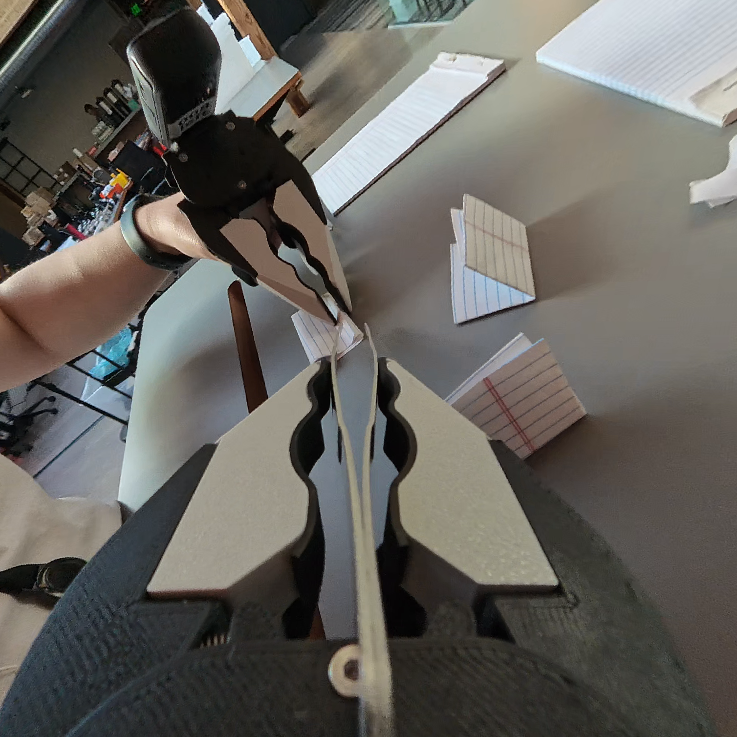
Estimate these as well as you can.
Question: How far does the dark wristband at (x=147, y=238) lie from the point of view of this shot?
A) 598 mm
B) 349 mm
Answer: B

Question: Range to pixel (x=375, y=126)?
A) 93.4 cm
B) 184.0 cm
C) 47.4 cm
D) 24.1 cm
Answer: C

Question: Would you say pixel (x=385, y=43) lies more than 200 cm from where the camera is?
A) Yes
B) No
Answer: A

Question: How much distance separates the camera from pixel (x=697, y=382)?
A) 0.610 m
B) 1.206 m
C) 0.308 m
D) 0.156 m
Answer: D

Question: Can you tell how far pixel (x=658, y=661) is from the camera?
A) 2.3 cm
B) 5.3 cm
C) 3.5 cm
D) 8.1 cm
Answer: B

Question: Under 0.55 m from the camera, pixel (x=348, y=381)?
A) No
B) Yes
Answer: B

